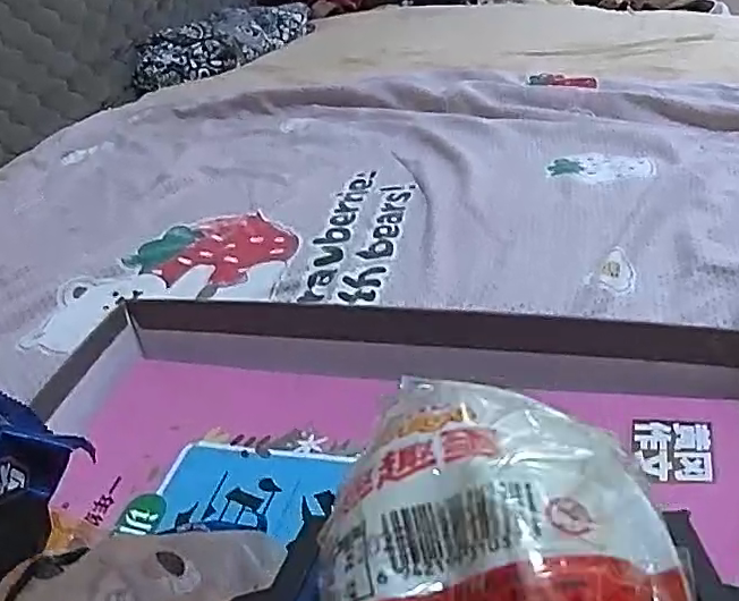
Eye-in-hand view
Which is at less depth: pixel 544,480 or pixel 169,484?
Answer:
pixel 544,480
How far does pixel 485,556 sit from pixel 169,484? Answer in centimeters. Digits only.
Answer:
21.7
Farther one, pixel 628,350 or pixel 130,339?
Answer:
pixel 130,339
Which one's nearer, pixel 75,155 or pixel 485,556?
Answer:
pixel 485,556
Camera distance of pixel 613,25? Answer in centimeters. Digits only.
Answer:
107.6
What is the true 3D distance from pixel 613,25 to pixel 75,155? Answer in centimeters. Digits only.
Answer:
87.9
